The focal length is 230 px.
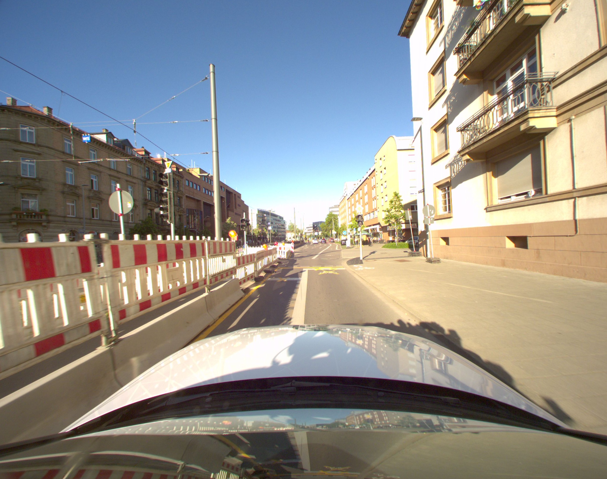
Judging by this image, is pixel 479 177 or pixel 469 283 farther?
pixel 479 177

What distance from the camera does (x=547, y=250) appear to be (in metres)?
6.81

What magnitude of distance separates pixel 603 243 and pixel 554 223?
1216 millimetres

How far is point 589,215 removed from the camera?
227 inches

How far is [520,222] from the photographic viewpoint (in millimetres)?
7699

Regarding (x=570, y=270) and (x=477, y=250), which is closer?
(x=570, y=270)

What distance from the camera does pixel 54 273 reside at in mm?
1953

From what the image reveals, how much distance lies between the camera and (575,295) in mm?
4580

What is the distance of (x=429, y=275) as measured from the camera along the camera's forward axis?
7806 millimetres

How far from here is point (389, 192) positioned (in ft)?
143

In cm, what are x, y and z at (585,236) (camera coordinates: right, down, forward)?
(715, -4, 584)

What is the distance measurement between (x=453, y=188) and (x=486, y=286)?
6.93 m

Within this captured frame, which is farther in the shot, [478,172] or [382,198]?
[382,198]

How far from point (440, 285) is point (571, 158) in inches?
190

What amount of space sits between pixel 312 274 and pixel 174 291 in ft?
22.2

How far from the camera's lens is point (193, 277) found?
399 centimetres

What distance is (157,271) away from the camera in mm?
3100

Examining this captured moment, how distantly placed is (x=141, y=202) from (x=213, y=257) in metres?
43.2

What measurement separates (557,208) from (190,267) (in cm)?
964

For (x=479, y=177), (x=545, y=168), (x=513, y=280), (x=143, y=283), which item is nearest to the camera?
(x=143, y=283)

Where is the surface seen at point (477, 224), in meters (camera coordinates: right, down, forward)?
(7.22, -0.56, 9.68)

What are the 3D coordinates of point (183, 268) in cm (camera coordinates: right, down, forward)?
(-204, 49, 372)

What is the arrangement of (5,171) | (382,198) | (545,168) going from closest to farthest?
(545,168), (5,171), (382,198)
